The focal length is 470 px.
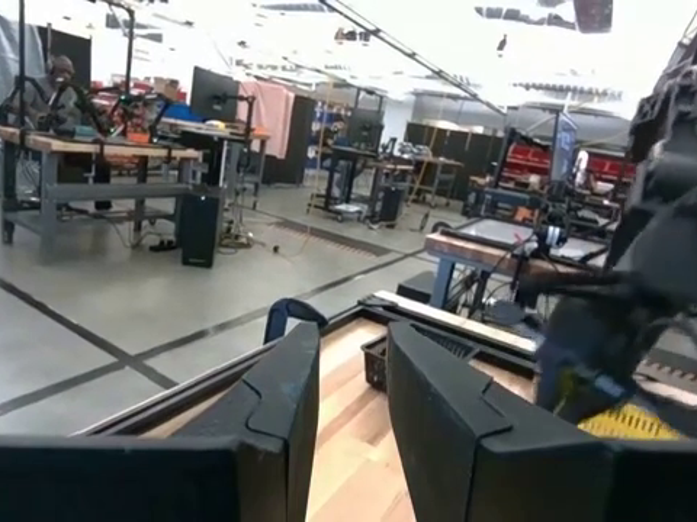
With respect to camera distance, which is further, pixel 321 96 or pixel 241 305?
pixel 321 96

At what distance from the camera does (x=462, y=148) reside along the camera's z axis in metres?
5.81

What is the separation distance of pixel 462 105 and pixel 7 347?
5199 millimetres

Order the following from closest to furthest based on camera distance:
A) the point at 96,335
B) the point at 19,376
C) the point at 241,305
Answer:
1. the point at 19,376
2. the point at 96,335
3. the point at 241,305

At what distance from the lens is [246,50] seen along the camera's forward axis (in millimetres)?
5432

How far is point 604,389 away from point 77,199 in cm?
355.3

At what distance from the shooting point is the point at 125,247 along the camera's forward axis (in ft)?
12.90

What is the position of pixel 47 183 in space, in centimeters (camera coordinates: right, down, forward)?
(-206.2, -53.3, 305.3)

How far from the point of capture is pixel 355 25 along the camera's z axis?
5.45 m

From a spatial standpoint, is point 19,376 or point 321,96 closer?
point 19,376

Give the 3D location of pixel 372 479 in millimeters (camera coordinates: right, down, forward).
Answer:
(23, 213, 458)

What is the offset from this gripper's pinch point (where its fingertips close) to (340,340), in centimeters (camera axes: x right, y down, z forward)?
(-1.6, 10.7, 64.4)

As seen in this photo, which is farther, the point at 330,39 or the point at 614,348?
the point at 330,39

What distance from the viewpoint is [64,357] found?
7.056ft

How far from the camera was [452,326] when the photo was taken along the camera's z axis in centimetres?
86.7

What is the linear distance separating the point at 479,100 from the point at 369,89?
4.276 ft

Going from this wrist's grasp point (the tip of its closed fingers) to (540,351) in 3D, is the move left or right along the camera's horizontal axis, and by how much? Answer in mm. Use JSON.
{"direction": "right", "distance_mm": 165}

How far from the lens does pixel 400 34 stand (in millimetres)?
5511

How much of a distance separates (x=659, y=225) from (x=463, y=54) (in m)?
5.76

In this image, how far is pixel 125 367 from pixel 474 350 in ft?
6.46

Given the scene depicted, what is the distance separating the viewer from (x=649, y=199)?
1.324 feet

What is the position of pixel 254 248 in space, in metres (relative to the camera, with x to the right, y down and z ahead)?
(-0.929, -0.123, 4.588)

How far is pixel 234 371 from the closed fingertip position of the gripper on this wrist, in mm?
503

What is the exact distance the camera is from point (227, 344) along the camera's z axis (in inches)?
101.92

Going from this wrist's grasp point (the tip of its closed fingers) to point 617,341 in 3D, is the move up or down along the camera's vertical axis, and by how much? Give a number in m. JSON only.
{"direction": "down", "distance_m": 0.043}

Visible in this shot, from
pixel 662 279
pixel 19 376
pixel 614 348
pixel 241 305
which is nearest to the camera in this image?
pixel 662 279

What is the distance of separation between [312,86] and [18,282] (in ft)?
13.05
